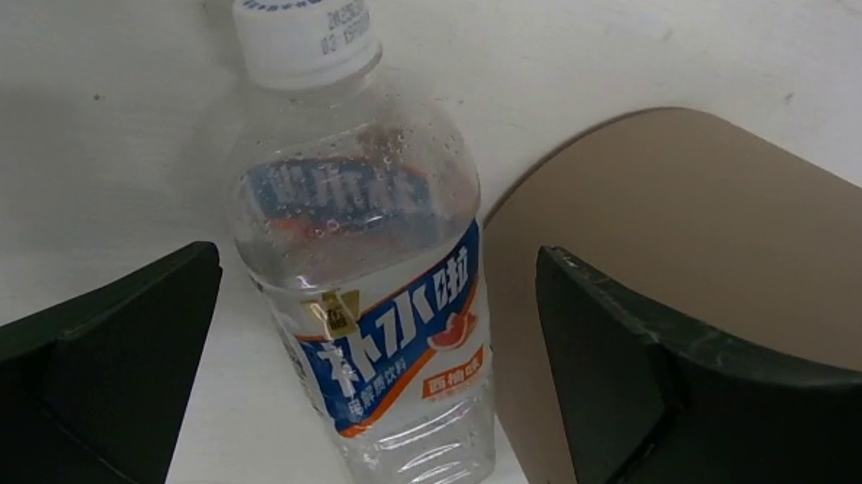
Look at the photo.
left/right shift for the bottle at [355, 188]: left: 4 millimeters
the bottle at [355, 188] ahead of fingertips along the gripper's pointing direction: 8 millimeters
